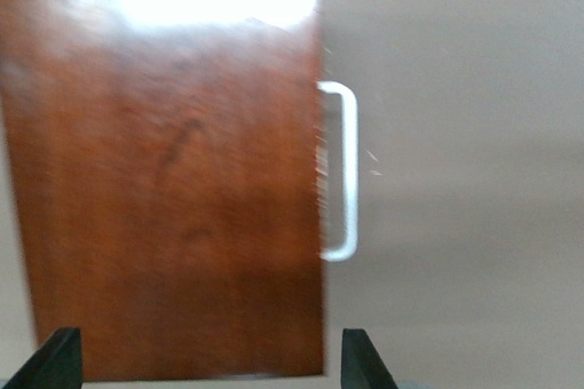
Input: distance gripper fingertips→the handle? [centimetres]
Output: about 45 centimetres
